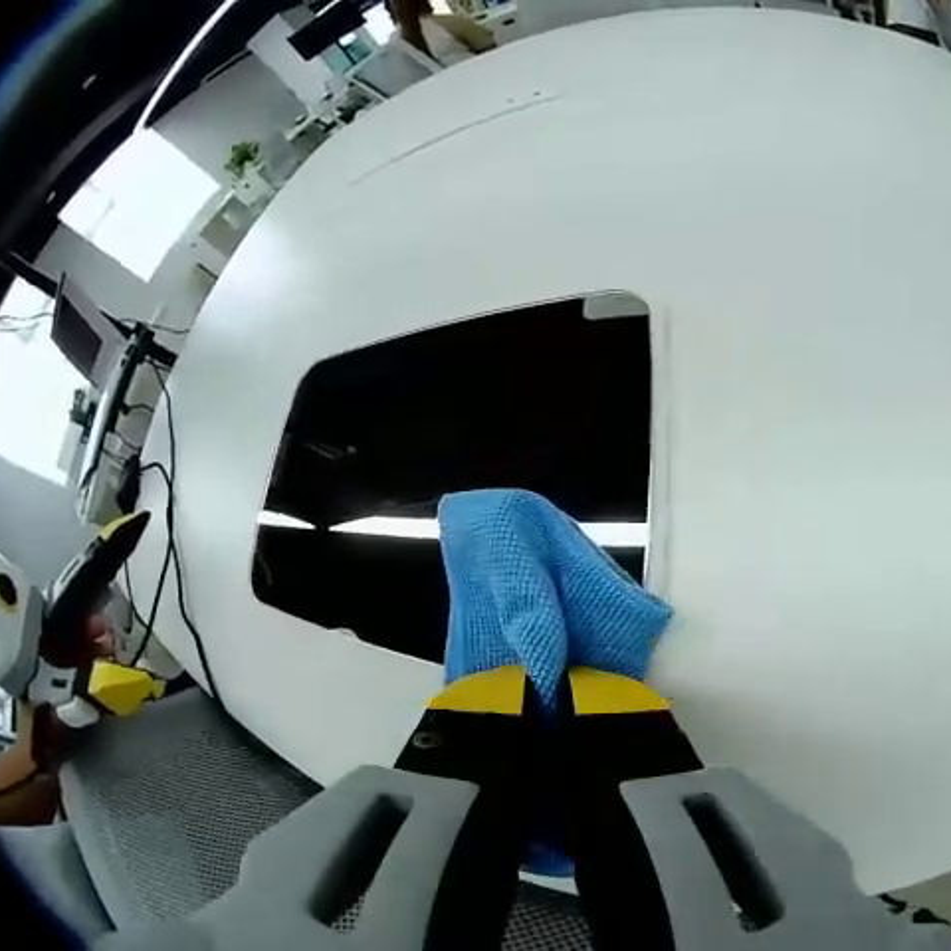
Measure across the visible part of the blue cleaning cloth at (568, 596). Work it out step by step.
Real size ≈ 5.7 cm
Edges: (450, 603), (646, 593)
Apparent size = √((646 − 450)² + (603 − 593)²) = 196 px
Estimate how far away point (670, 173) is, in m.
0.18
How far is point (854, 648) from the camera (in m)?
0.09
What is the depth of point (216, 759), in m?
0.18
